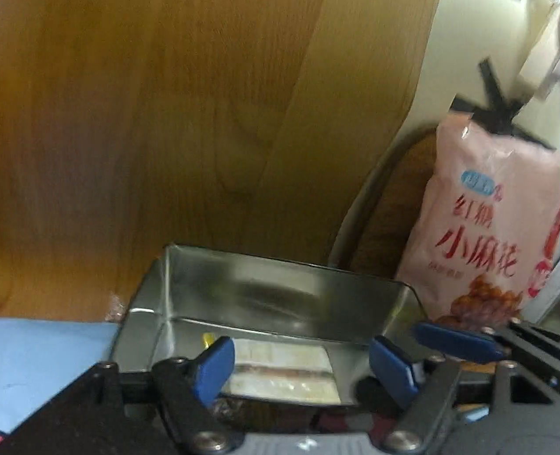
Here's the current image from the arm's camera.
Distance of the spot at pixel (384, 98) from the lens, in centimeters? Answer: Maybe 21.6 cm.
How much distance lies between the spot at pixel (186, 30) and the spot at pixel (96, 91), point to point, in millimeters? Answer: They're about 68 mm apart.
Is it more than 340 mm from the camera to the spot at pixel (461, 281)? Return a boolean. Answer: false
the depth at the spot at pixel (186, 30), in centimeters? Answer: Looks like 16.7 cm.
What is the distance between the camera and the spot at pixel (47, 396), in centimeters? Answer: Somewhere near 16.8 cm.
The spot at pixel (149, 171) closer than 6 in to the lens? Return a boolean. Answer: false
